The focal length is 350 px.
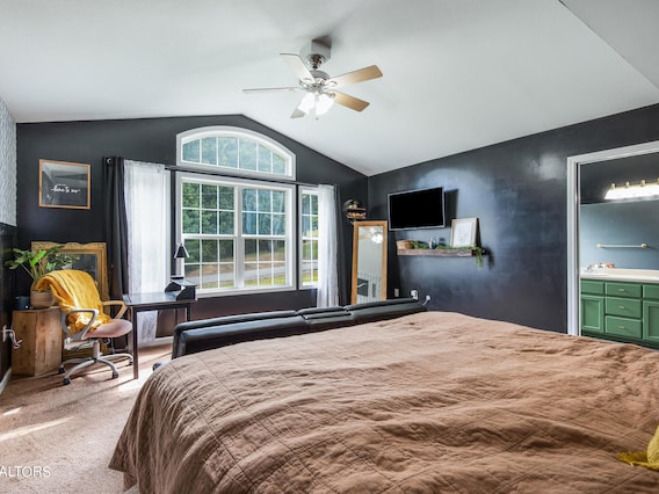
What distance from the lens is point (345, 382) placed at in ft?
3.98

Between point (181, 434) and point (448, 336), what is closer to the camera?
point (181, 434)

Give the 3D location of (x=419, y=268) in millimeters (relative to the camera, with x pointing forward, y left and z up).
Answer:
(5111, -1296, -311)

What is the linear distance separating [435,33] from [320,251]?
3313 mm

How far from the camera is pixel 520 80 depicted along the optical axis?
9.83ft

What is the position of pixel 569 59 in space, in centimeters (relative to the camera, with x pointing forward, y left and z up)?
(266, -178, 140)

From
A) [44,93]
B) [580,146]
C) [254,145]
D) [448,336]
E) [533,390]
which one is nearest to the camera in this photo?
[533,390]

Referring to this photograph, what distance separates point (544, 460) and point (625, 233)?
4.97 meters

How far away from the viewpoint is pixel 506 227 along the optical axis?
159 inches

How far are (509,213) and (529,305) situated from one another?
1.03 m

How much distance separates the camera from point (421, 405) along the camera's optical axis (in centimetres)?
105

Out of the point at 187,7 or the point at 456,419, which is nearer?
the point at 456,419

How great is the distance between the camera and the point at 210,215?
456 centimetres

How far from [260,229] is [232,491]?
4.37 m

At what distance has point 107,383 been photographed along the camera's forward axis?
9.78 feet

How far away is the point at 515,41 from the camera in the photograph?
2.59m

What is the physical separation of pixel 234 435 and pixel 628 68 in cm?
353

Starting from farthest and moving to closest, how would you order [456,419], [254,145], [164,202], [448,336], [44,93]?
1. [254,145]
2. [164,202]
3. [44,93]
4. [448,336]
5. [456,419]

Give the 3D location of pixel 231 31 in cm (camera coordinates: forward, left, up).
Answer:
(252, 72, 157)

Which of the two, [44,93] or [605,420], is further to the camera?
[44,93]

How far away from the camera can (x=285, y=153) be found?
510 cm

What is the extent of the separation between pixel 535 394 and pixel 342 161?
4.82m

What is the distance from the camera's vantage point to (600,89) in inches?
116
